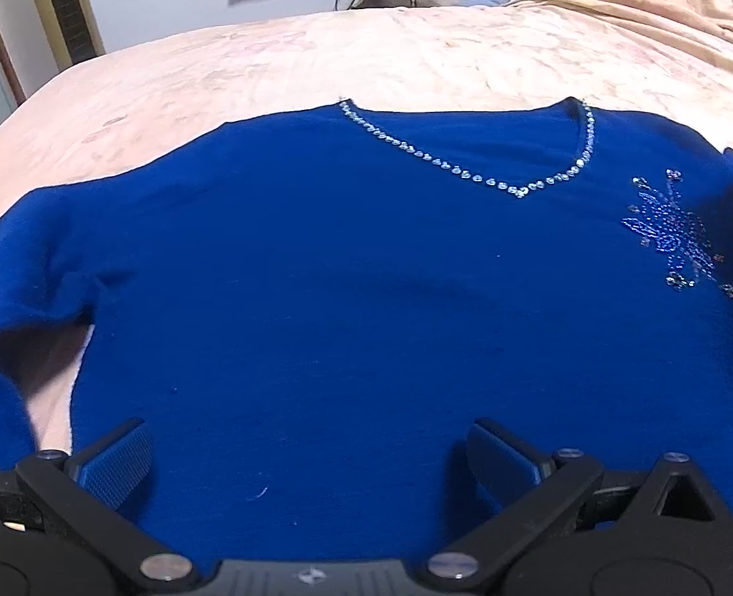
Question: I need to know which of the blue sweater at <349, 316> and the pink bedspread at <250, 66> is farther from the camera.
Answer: the pink bedspread

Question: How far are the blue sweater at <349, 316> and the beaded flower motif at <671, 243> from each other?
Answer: 0.183 meters

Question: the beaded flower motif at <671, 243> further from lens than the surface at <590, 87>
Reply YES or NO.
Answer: NO

